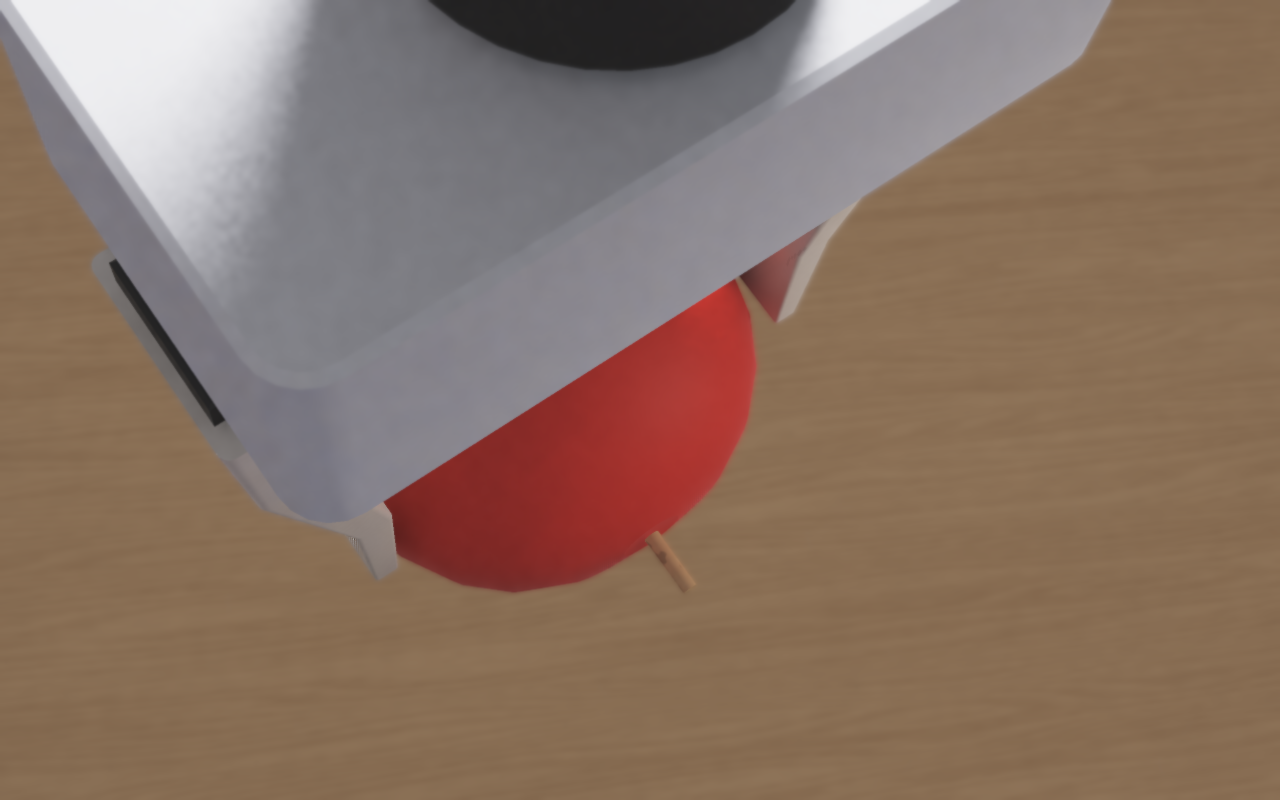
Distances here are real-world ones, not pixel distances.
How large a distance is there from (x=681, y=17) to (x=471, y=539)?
5.62 inches

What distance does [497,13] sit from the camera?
0.185 m

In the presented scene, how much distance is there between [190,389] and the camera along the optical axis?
229 millimetres

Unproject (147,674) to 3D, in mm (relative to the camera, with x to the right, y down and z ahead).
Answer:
(-361, 201, 1586)

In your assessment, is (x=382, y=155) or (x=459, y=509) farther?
(x=459, y=509)

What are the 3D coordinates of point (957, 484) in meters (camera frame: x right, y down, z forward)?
(0.259, 0.069, 1.761)

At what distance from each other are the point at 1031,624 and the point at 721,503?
26.1cm

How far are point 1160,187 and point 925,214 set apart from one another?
0.227 meters

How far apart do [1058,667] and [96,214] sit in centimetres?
153.0

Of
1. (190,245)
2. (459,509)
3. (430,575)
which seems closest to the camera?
(190,245)

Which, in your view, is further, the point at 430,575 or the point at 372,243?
the point at 430,575

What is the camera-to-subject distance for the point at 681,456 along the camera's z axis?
315 millimetres

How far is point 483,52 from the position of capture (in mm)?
194

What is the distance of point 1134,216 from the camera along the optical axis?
1.935 meters

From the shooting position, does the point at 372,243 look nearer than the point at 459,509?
Yes

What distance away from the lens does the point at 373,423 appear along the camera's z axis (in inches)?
7.80

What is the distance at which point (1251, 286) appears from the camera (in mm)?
1909

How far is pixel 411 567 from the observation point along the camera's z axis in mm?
1659

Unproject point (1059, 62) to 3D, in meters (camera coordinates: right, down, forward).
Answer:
(0.047, -0.037, 0.240)

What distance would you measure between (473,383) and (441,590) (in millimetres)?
1459

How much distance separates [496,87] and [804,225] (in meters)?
0.050

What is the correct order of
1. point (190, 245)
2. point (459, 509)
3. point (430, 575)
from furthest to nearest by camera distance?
point (430, 575)
point (459, 509)
point (190, 245)

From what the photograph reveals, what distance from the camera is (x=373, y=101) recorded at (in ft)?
0.627
